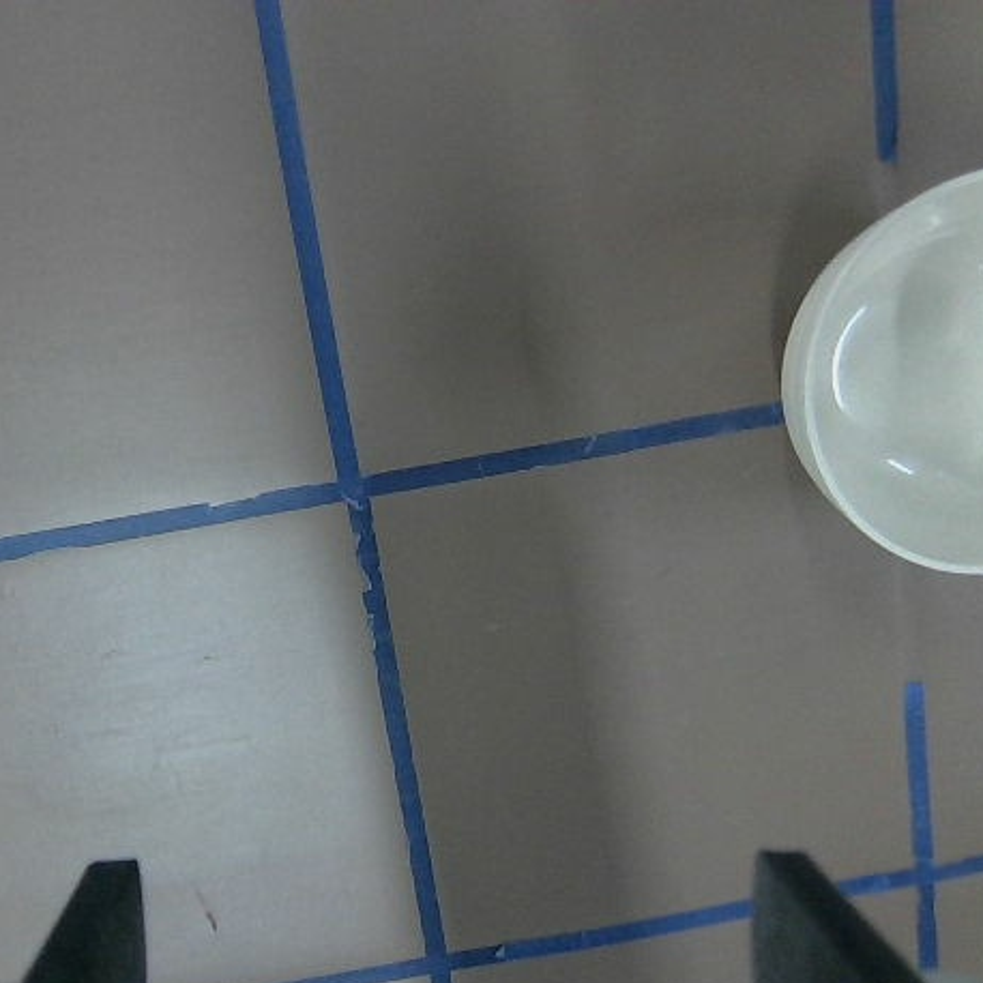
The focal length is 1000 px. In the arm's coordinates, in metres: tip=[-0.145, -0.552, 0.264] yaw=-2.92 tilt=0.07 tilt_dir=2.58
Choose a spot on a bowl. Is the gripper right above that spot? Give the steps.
Bowl: pixel (913, 359)
Spot straight below the gripper: (365, 549)
Error right in the image ≈ 0.238 m
Error up in the image ≈ 0.077 m
Image right, in the arm's axes = (cos(yaw), sin(yaw)) = (cos(-2.92), sin(-2.92)) = (-0.976, -0.220)
Image up, in the arm's axes = (-sin(yaw), cos(yaw)) = (0.220, -0.976)
Move = error right × image right + error up × image up = 0.238 × (-0.976, -0.220) + 0.077 × (0.220, -0.976) = (-0.215, -0.128) m
Goal = tip + move = (-0.145, -0.552) + (-0.215, -0.128) = (-0.360, -0.680) m
Length of the move = √((-0.215)² + (-0.128)²) = 0.250 m
Lined up (within 0.02 m)? 0.250 ≥ 0.02, so no
